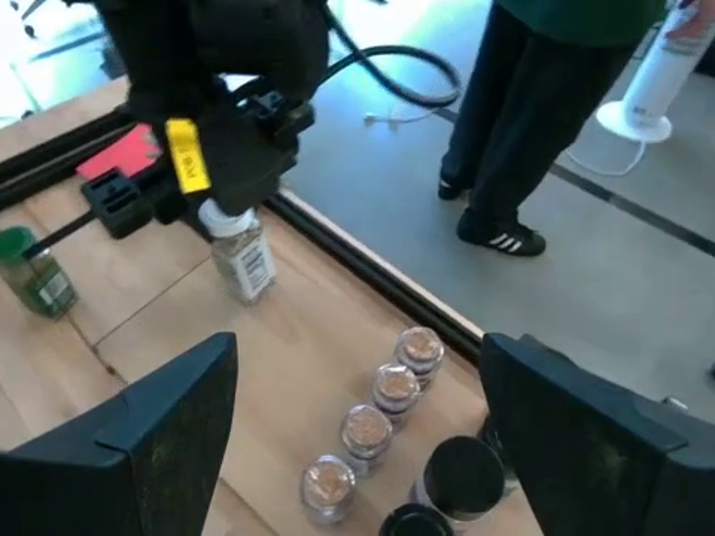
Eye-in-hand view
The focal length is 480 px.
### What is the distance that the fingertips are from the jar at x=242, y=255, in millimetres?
324 mm

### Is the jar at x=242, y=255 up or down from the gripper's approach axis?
down

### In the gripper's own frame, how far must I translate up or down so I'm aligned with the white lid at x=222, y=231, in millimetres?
down by 55 mm

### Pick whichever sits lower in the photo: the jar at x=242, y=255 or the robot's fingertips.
the robot's fingertips

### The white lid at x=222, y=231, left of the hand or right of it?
left

